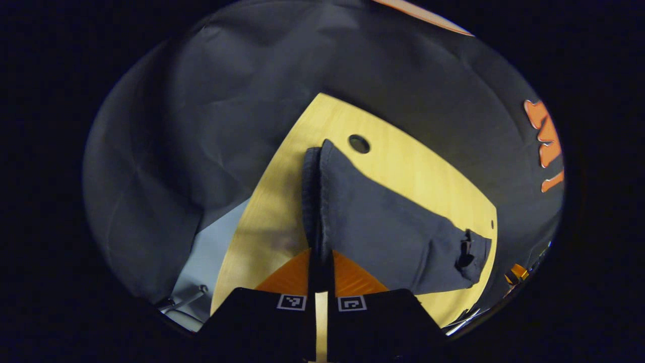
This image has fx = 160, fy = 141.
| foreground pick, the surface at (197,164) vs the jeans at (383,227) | The jeans at (383,227). |
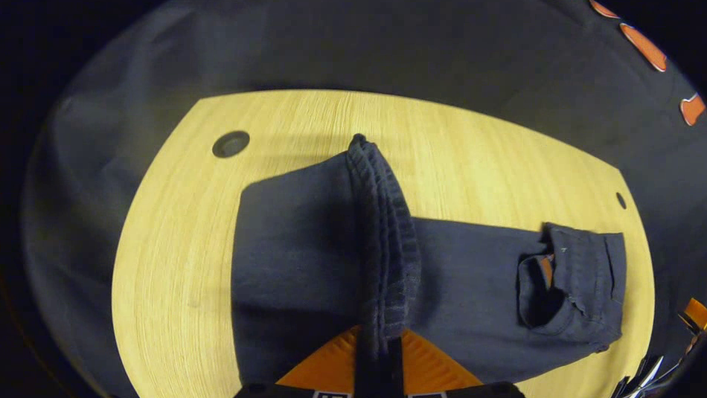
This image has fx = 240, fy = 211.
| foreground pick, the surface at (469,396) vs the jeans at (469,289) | The surface at (469,396). |
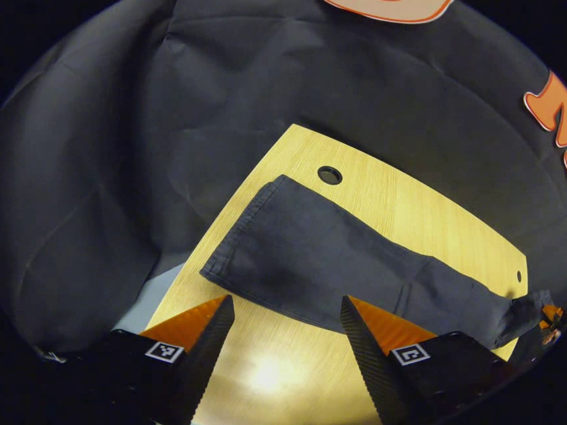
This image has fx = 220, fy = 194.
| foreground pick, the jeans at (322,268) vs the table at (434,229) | The jeans. |
